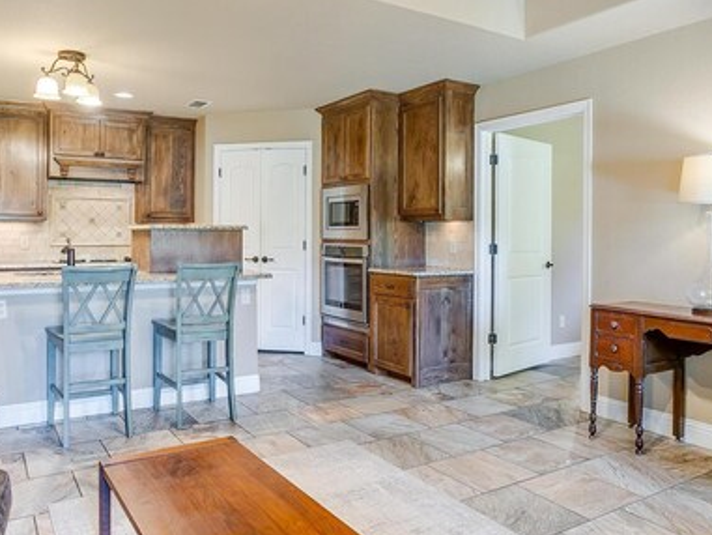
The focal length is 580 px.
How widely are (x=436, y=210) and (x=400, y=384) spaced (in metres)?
1.45

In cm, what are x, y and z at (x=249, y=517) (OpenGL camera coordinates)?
(-30, -69, -164)

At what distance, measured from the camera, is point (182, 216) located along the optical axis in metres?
6.21

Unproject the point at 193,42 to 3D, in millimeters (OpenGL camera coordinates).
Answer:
(-1058, 1464, -3627)

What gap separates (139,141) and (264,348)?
8.30ft

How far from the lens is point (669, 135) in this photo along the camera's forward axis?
360cm

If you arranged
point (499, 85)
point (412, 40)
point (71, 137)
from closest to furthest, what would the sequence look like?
1. point (412, 40)
2. point (499, 85)
3. point (71, 137)

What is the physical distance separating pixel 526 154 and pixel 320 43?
2.32 meters

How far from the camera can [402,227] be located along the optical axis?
532 cm

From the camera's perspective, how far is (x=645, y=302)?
3753 millimetres

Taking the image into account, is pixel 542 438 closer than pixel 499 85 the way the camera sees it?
Yes

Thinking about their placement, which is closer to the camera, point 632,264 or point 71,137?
point 632,264

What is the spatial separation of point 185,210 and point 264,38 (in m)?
3.04

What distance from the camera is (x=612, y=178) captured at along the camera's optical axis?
155 inches

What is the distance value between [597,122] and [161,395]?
3509 mm

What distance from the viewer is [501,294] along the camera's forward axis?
16.5 ft

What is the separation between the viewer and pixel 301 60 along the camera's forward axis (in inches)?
162

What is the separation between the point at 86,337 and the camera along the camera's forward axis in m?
3.34

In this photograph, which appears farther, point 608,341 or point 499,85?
point 499,85

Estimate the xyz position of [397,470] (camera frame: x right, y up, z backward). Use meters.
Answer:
(0.20, -1.02, -3.03)

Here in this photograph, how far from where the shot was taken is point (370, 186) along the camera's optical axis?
16.7ft

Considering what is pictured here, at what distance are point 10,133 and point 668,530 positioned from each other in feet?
19.1

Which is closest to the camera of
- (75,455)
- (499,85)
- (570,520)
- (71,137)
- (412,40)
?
(570,520)
